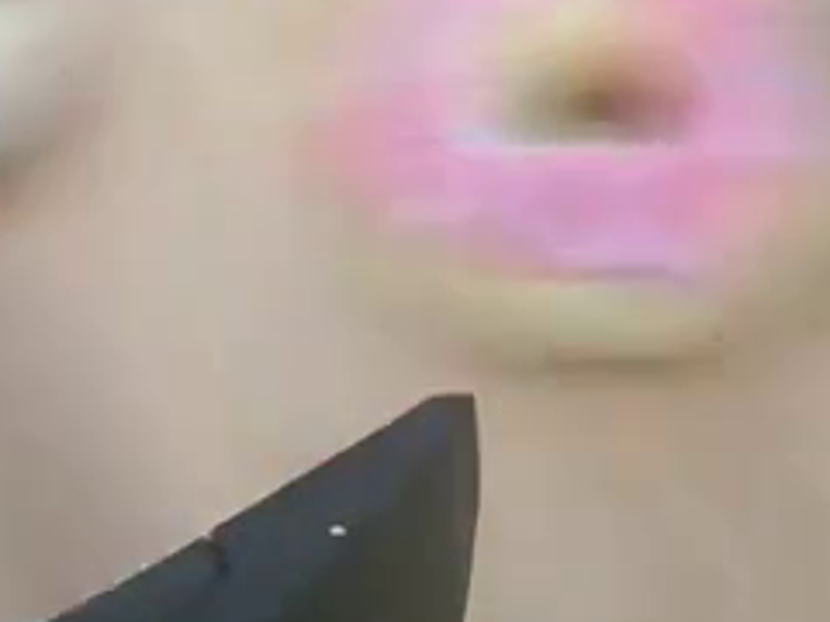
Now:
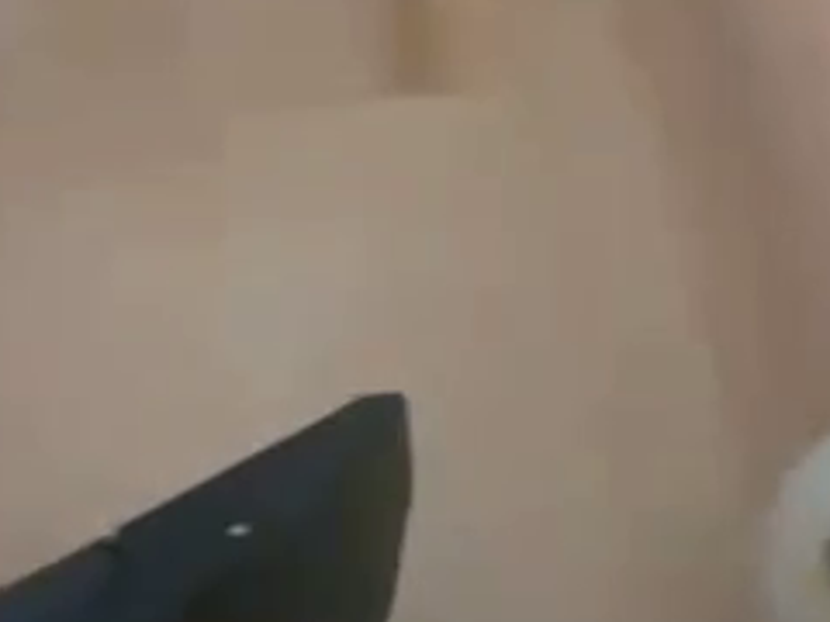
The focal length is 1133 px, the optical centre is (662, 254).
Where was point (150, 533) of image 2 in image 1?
on the gripper
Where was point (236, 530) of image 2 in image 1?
on the gripper
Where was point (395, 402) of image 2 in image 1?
on the gripper
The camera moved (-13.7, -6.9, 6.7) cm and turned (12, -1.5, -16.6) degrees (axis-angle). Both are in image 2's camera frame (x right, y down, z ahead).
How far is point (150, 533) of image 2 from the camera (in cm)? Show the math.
In image 1: it moves with the camera, so can't triangulate
Estimated depth ≈ 7.4 cm
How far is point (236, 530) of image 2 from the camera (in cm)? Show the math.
In image 1: it moves with the camera, so can't triangulate
Estimated depth ≈ 7.5 cm
